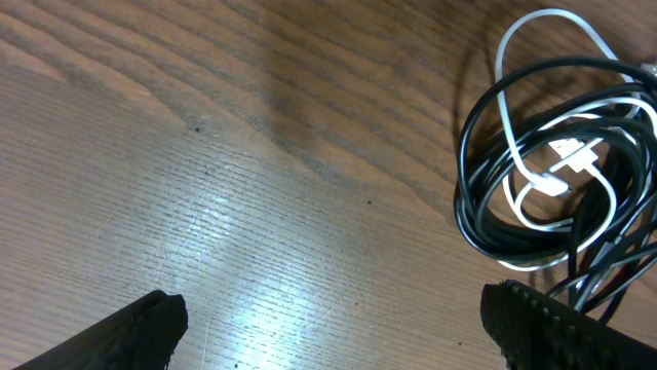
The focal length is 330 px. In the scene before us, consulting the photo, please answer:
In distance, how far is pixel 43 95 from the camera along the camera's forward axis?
0.549 feet

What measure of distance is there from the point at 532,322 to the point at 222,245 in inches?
6.47

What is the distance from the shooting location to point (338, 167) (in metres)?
0.190

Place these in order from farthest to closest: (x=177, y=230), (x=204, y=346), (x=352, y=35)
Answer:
(x=204, y=346)
(x=177, y=230)
(x=352, y=35)

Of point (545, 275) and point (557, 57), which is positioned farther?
point (545, 275)

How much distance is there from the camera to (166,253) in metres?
0.196

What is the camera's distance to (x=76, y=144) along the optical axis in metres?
0.175

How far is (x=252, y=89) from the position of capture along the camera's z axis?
175 millimetres

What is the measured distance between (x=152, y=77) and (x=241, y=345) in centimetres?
17.0

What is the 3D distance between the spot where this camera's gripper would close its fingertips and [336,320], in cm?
13.4

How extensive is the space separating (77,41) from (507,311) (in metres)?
0.213

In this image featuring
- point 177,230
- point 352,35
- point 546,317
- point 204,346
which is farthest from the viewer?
point 204,346

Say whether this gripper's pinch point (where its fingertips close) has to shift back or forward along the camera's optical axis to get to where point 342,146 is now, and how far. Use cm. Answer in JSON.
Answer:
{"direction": "forward", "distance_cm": 9.2}

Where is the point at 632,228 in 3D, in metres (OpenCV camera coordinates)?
(0.196, 0.028, 0.215)

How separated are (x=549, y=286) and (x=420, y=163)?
13.1 centimetres

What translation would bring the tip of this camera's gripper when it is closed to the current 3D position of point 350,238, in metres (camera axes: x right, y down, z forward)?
(0.012, -0.001, 0.108)

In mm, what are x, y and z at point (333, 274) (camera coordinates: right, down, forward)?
(1, 56, 208)

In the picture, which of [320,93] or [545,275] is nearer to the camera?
[320,93]

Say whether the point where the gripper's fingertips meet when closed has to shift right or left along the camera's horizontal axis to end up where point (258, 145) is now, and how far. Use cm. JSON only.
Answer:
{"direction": "left", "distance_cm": 3.9}

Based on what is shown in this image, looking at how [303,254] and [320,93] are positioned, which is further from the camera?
[303,254]

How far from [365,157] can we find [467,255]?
3.68 inches

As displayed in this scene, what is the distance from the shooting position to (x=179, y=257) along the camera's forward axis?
0.197m

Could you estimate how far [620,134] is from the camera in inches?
7.19

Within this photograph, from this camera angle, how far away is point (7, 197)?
180 millimetres

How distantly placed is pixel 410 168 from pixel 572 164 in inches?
3.97

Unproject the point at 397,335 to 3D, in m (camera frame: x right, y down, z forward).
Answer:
(0.045, 0.101, 0.225)

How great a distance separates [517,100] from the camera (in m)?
0.188
